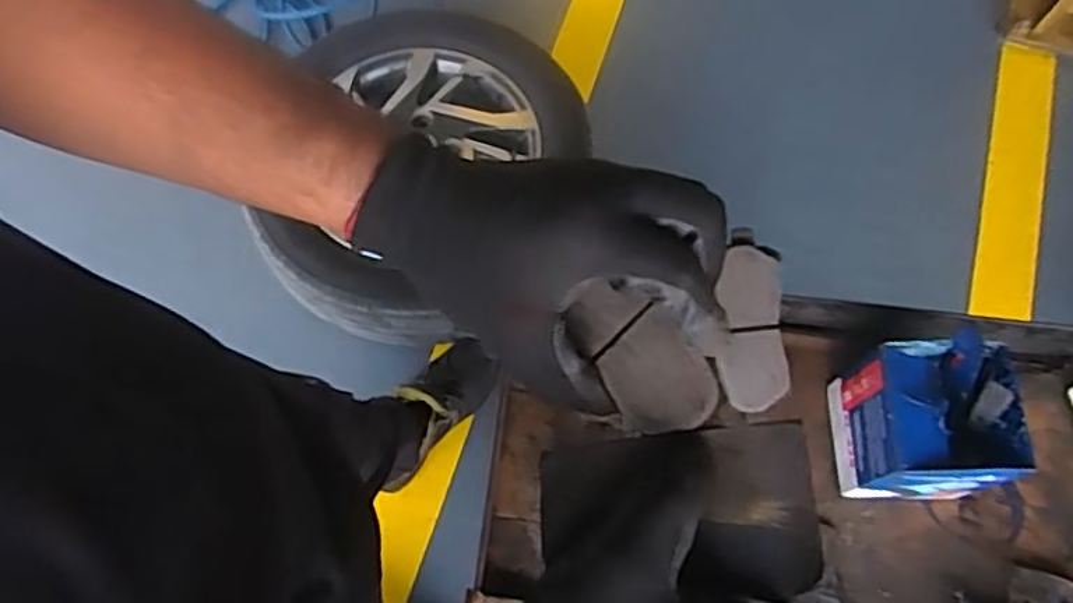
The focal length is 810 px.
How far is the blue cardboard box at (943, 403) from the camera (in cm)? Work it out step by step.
Edge pixels: (829, 413), (1024, 413)
Physical size: about 11.8 cm
Apparent size = 1024 - 829 = 195 px
Distance from the camera = focal length * physical size / apparent size = 810 * 11.8 / 195 = 49.0 cm
